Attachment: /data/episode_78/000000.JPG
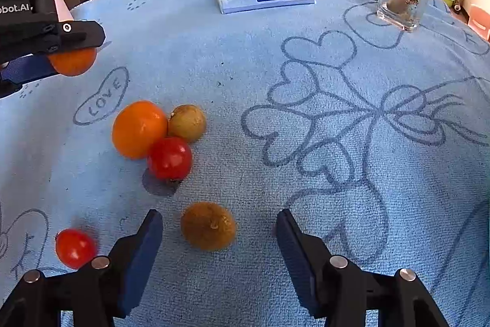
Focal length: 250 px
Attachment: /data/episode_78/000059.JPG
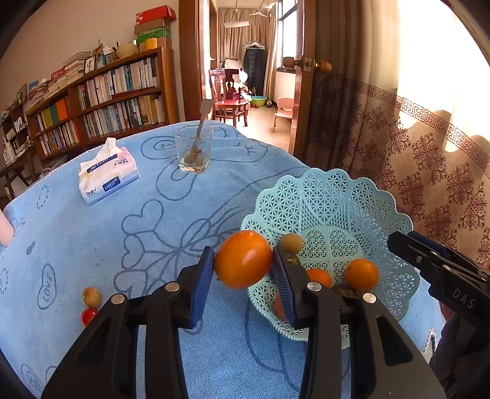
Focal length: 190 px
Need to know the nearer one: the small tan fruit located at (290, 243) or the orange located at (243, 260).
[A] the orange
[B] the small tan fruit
A

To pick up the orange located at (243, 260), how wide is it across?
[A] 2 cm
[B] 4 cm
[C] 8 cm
B

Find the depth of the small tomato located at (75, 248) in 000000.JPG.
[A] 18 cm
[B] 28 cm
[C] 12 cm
C

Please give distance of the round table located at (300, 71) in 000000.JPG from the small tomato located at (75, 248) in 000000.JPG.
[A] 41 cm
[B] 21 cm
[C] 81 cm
B

